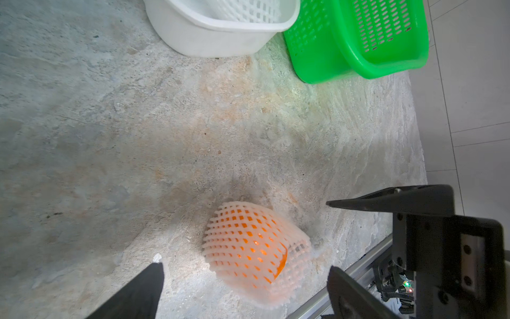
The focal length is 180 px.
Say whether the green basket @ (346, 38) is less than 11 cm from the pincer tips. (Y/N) N
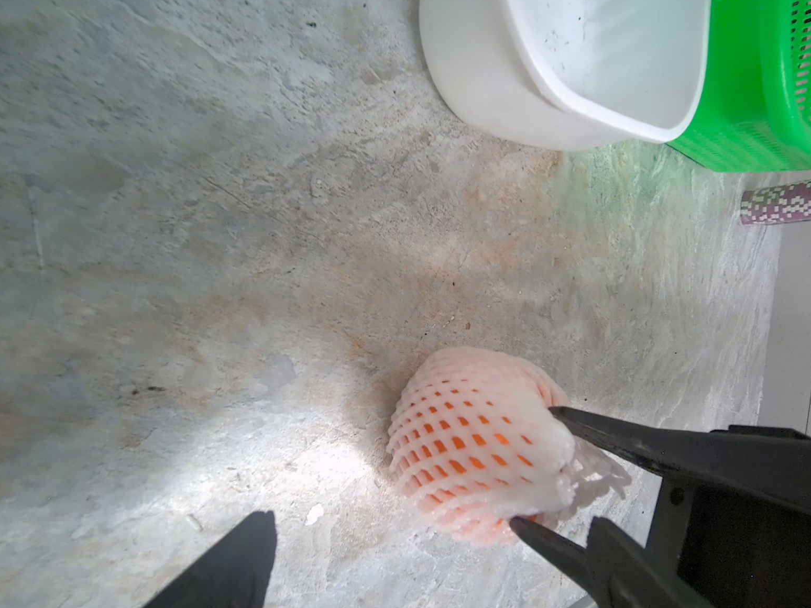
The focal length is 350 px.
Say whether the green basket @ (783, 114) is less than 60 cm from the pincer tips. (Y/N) Y
